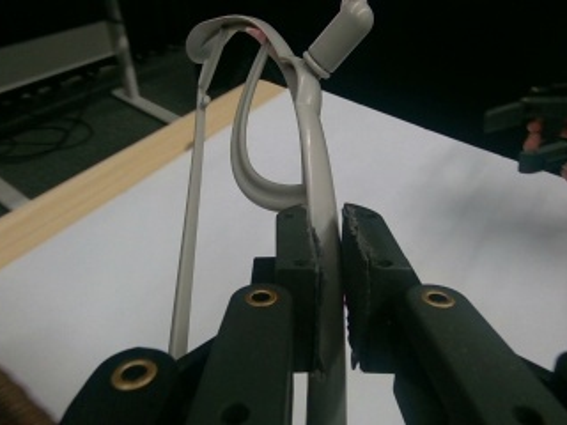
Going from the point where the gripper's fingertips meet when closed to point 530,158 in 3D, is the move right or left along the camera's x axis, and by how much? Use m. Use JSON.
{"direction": "right", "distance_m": 0.212}

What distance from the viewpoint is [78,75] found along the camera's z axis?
207.4 centimetres

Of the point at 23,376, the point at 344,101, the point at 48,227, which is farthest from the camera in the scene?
the point at 344,101

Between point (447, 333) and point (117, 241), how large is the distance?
0.42 metres

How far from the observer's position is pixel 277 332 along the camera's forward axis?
0.06 meters

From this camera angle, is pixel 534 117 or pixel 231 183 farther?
pixel 231 183

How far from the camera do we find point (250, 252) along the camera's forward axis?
16.78 inches

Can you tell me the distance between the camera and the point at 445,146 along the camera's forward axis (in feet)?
1.95

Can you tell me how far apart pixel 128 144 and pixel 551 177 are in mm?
1594

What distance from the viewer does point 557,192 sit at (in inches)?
20.82

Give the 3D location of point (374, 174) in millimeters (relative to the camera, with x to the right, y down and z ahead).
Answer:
(128, -53, 536)

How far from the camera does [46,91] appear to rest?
198.4 centimetres

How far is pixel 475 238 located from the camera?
460 mm

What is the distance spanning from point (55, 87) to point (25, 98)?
0.15 meters

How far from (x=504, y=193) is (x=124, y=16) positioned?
227.7 cm

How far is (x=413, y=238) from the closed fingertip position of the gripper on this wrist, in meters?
0.37

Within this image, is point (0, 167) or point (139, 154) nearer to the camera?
point (139, 154)

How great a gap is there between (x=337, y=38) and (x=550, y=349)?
0.38 meters

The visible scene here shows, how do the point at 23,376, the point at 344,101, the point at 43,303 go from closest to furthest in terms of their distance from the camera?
the point at 23,376
the point at 43,303
the point at 344,101

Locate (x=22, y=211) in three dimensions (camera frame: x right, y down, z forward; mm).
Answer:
(-319, -1, 474)

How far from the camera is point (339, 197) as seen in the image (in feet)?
1.64

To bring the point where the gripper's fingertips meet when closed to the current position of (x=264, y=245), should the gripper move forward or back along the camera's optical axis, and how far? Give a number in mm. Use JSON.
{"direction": "forward", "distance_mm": 322}

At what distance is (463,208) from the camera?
0.50 meters

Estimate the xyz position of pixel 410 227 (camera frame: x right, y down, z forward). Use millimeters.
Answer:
(155, 18, 468)

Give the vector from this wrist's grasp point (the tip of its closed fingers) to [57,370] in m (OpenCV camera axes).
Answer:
(-0.201, 0.125, 0.211)

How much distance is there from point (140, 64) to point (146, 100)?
0.42m

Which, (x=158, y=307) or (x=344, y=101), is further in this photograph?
(x=344, y=101)
